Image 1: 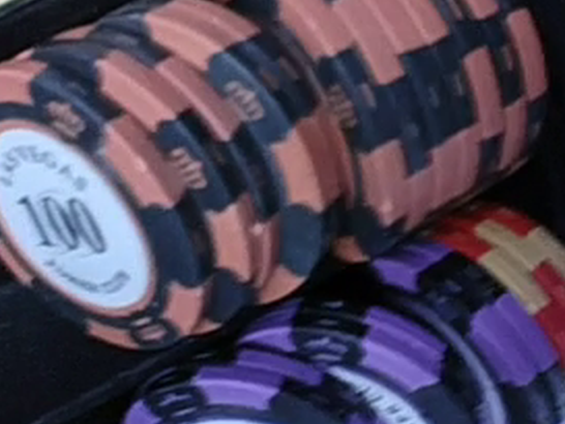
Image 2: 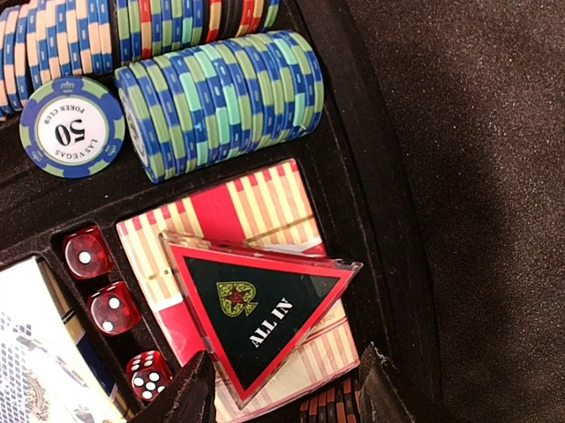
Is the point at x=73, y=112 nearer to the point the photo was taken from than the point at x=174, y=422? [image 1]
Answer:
yes
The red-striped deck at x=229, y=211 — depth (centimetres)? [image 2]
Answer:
I'd say 9.6cm.
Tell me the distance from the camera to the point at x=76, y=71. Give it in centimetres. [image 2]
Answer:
Roughly 7.4cm from the viewpoint.
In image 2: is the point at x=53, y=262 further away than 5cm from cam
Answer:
yes
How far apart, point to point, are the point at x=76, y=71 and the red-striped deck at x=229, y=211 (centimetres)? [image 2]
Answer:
Looks like 7.0cm.
